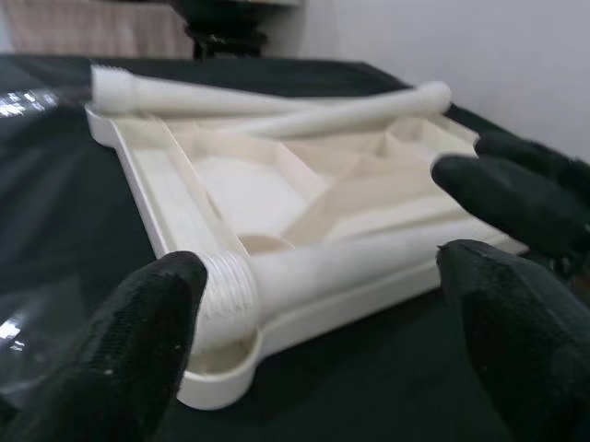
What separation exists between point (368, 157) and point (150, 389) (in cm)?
40.6

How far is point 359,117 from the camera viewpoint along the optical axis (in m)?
0.52

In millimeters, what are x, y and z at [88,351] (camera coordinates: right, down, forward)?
(-34, 20, 60)

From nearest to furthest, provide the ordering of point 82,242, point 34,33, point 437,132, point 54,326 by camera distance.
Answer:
point 54,326, point 82,242, point 437,132, point 34,33

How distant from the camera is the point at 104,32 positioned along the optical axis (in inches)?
46.39

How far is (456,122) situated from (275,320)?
22.16 inches

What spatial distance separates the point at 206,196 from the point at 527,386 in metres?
0.31

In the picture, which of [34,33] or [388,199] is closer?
[388,199]

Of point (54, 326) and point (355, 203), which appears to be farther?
point (355, 203)

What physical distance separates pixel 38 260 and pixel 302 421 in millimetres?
238

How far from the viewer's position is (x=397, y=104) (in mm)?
550

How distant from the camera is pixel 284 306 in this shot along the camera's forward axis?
222mm

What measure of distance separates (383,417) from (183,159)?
294 mm

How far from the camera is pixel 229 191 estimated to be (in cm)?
38.2

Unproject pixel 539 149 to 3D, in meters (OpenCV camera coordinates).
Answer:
(0.126, -0.039, 0.194)

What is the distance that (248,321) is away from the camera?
0.20m

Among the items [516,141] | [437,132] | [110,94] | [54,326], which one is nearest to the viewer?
[516,141]

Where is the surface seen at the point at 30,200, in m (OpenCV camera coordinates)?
(-0.248, -0.022, 0.349)

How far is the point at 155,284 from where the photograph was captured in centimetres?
7.6

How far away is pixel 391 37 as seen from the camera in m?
0.90

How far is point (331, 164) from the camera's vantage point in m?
0.44

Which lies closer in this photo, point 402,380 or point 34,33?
point 402,380

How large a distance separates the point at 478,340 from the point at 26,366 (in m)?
0.27
